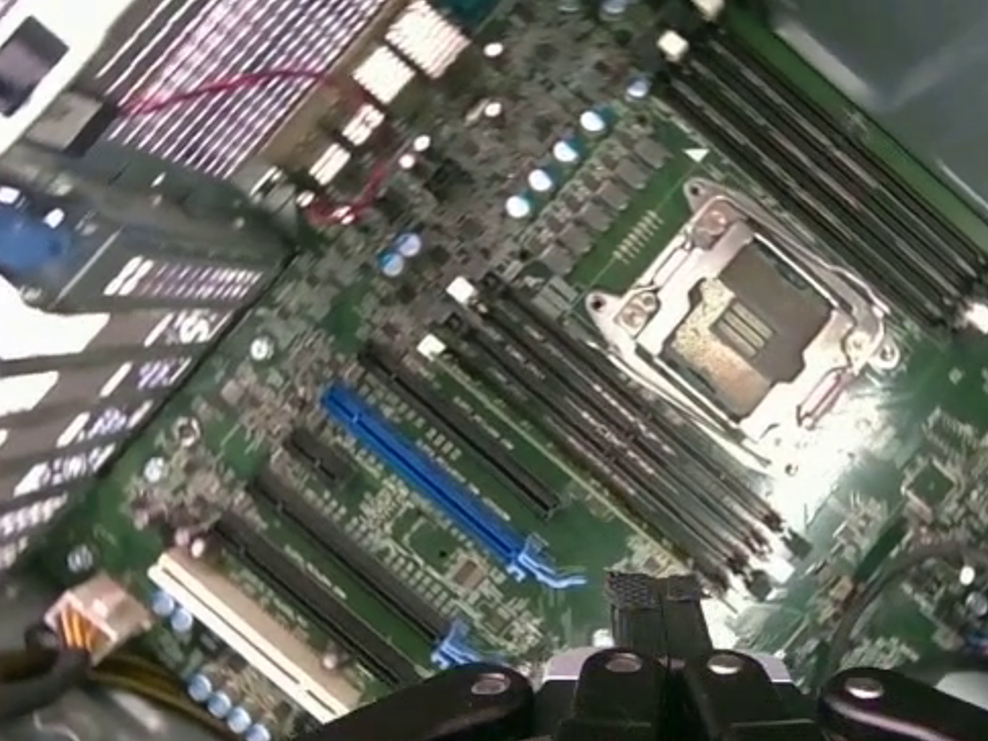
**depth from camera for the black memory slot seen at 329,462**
0.289m

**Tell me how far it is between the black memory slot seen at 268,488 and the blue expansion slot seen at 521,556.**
0.094m

